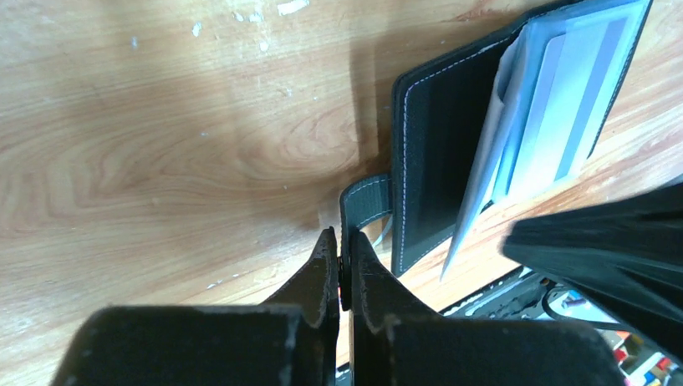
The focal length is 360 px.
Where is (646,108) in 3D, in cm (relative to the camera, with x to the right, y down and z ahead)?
(21.2, -5.9, 24.4)

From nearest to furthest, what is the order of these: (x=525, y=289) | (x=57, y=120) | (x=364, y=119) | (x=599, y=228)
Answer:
(x=57, y=120) < (x=599, y=228) < (x=364, y=119) < (x=525, y=289)

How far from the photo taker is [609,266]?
11.1 centimetres

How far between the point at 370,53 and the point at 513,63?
6.2cm

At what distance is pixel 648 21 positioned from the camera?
0.187 m

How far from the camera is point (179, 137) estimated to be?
10.5cm

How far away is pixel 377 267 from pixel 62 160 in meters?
0.088

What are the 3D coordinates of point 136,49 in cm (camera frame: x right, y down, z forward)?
(-5.0, -3.5, 8.9)

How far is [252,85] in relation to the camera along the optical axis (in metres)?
0.107

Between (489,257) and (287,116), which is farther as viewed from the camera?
(489,257)

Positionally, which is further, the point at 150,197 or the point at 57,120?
the point at 150,197

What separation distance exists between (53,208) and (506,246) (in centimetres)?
14.7

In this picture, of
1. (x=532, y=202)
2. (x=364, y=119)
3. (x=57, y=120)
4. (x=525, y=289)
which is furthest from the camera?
(x=525, y=289)

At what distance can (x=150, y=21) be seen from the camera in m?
0.087

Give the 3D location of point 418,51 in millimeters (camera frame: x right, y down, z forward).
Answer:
(27, -51, 128)

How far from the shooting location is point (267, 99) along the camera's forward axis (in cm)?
11.1

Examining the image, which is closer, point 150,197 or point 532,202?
point 150,197

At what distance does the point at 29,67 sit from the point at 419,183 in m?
0.125

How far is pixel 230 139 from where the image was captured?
0.113 m

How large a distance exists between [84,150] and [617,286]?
0.167m

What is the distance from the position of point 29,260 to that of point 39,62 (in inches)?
2.26

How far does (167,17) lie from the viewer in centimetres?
8.8

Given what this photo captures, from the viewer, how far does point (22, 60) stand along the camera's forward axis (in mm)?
80
